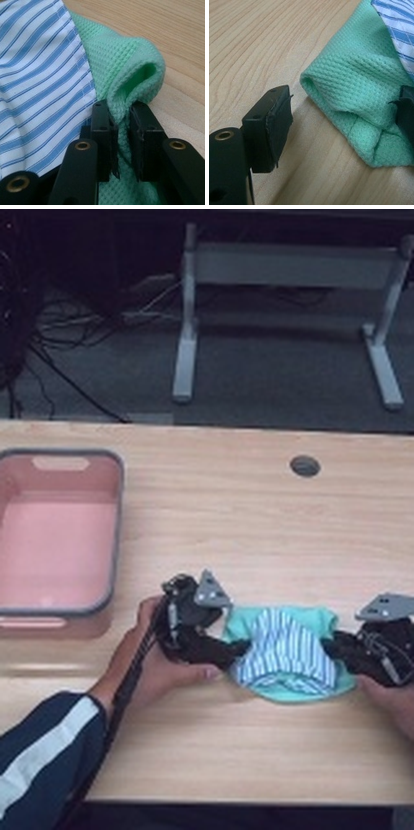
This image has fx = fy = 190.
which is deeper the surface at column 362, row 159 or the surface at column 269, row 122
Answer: surface at column 362, row 159
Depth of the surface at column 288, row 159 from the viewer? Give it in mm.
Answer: 99
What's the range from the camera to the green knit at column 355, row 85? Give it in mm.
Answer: 84
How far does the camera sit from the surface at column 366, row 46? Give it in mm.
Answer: 87
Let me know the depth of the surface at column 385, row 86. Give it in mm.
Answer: 85
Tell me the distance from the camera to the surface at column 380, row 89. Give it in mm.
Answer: 85
